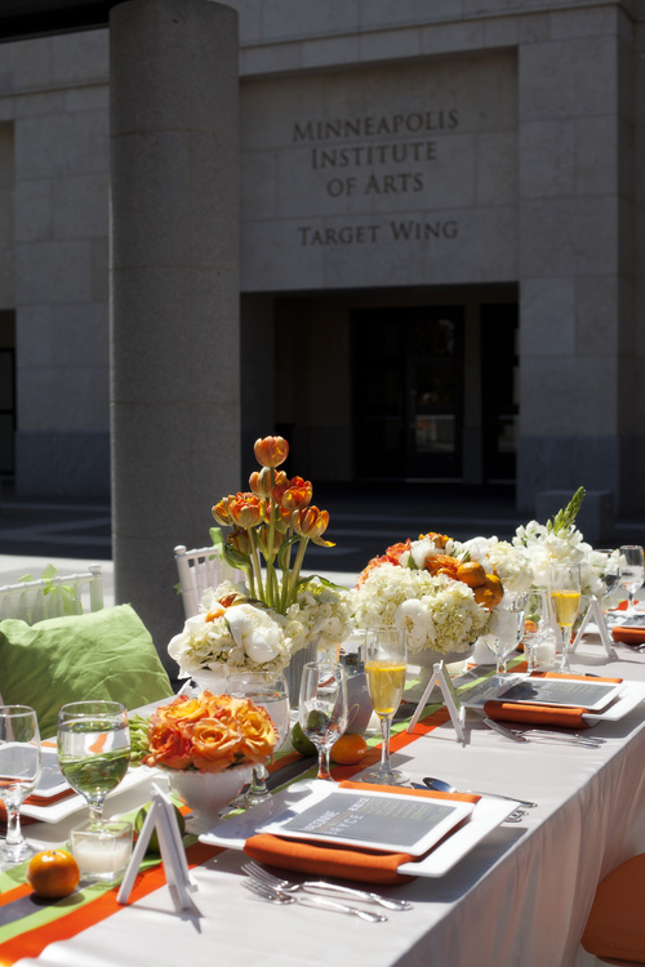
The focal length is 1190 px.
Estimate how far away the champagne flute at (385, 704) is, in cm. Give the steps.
Edge pixels: (385, 627), (385, 784)
True size ≈ 29.9 cm
Apparent size = 784 − 627 = 157 px
Distance = focal length × true size ÷ apparent size = 1190 × 29.9 ÷ 157 = 226.6 cm
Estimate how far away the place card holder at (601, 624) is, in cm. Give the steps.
Edge pixels: (592, 595), (615, 659)
True size ≈ 19.9 cm
Apparent size = √((615 − 592)² + (659 − 595)²) = 68 px
Distance = focal length × true size ÷ apparent size = 1190 × 19.9 ÷ 68 = 348.2 cm
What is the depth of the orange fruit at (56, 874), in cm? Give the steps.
Edge pixels: (26, 875), (79, 875)
True size ≈ 7.8 cm
Apparent size = 79 − 26 = 53 px
Distance = focal length × true size ÷ apparent size = 1190 × 7.8 ÷ 53 = 175.1 cm
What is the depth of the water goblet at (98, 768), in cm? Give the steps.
Edge pixels: (93, 700), (93, 820)
True size ≈ 18.9 cm
Apparent size = 820 − 700 = 120 px
Distance = focal length × true size ÷ apparent size = 1190 × 18.9 ÷ 120 = 187.4 cm
